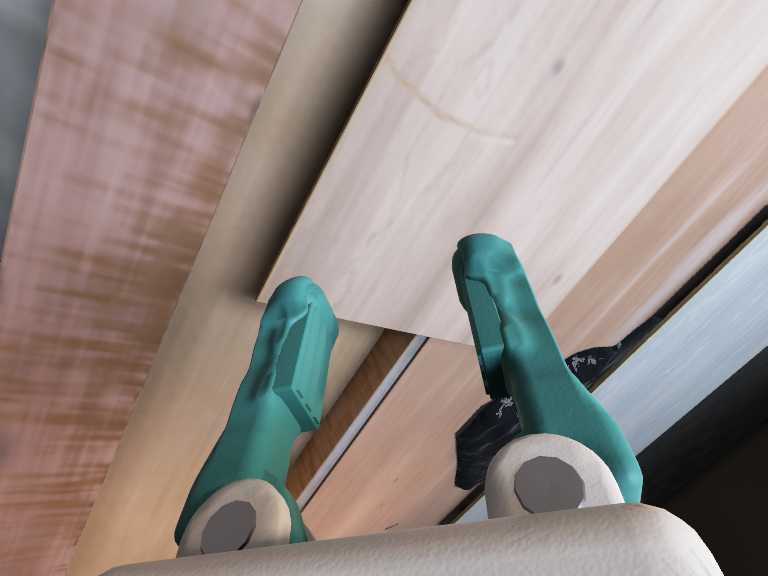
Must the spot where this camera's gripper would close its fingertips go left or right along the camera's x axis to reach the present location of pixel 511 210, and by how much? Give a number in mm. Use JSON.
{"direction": "right", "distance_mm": 90}

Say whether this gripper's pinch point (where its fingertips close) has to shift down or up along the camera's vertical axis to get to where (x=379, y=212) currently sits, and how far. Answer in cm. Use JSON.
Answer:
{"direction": "up", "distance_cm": 4.8}

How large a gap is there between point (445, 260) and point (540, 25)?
0.500ft

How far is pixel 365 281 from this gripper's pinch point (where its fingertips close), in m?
0.173

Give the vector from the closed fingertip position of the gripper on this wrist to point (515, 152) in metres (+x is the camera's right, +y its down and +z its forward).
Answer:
(0.084, -0.089, 0.155)

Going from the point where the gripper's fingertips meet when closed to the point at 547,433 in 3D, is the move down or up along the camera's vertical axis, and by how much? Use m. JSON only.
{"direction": "down", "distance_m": 0.023}

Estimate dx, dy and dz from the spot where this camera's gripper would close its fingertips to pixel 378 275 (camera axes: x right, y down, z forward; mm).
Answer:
(-6, -9, 173)

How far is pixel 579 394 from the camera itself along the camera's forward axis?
72mm

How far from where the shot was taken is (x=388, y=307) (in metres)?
0.319

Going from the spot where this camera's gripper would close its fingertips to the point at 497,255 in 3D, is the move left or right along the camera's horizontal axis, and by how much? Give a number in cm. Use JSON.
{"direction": "right", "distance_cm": 2.5}

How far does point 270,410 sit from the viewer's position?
0.297ft

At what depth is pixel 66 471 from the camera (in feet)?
1.002

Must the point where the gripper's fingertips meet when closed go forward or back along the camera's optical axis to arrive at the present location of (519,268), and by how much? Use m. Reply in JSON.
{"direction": "back", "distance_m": 0.022}

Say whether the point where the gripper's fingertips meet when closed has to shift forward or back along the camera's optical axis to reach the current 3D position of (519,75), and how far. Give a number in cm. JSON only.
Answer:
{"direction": "forward", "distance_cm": 12.3}

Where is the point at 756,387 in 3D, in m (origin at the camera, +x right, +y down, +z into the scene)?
(1.090, 0.291, 1.244)

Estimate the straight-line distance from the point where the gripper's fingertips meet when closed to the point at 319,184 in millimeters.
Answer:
135

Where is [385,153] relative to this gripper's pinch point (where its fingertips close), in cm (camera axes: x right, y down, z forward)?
(-0.1, -7.7, 12.0)

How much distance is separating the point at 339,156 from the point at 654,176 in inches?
10.65

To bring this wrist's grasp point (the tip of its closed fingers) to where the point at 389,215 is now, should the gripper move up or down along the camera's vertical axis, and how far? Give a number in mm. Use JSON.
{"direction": "up", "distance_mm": 47}

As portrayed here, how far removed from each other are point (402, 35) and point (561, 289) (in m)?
0.272
